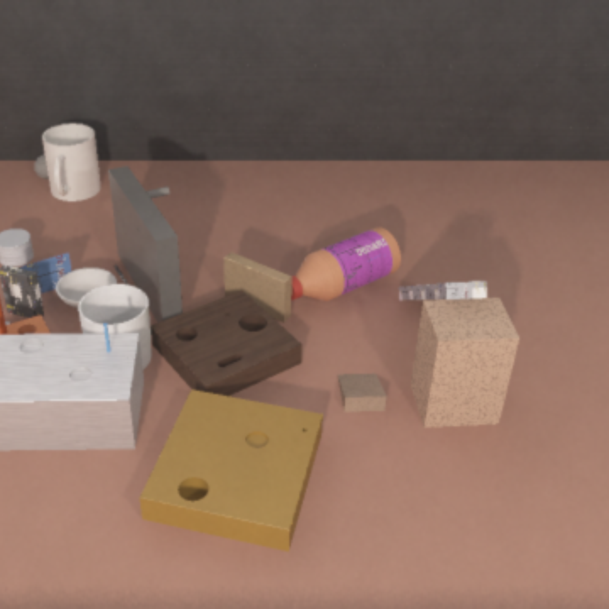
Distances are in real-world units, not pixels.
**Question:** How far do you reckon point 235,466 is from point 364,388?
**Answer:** ~20.2 cm

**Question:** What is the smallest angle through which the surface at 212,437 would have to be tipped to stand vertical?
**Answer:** ~90°

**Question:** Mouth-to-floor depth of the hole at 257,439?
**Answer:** ~0.5 cm

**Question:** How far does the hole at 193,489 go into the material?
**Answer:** ~2.5 cm

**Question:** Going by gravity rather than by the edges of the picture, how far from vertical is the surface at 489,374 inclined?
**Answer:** ~0°

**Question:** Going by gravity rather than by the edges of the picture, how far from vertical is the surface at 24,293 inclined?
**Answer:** ~0°

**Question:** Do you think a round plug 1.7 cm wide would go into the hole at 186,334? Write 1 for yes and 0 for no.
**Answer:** 1

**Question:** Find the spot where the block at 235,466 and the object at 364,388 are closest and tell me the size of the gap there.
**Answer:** ~4.6 cm

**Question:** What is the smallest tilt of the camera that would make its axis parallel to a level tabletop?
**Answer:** ~37°

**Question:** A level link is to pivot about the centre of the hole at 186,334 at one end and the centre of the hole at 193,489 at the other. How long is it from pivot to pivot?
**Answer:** ~24.7 cm

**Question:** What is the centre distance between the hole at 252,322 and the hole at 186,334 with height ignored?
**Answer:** ~8.4 cm

